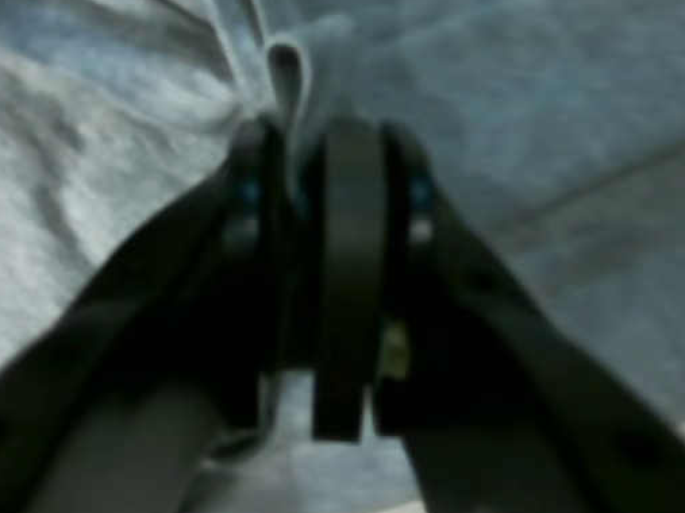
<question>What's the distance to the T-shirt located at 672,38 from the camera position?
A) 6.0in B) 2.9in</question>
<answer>A) 6.0in</answer>
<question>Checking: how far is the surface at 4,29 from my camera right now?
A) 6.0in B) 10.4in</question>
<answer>A) 6.0in</answer>
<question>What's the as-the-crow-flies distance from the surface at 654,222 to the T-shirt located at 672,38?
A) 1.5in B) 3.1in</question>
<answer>A) 1.5in</answer>
